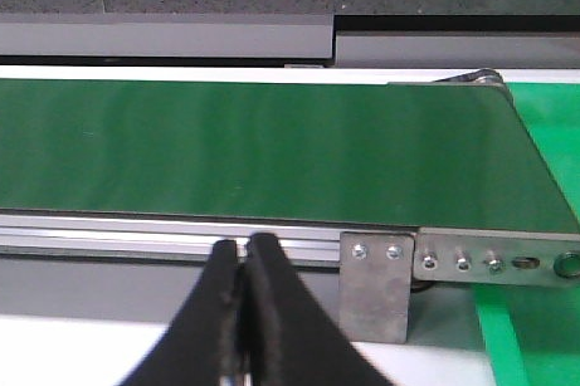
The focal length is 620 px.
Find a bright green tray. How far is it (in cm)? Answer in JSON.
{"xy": [566, 350], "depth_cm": 30.7}
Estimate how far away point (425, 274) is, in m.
0.292
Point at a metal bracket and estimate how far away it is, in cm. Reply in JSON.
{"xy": [374, 260], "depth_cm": 29.5}
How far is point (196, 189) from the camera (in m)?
0.322
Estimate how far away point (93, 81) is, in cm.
43.8
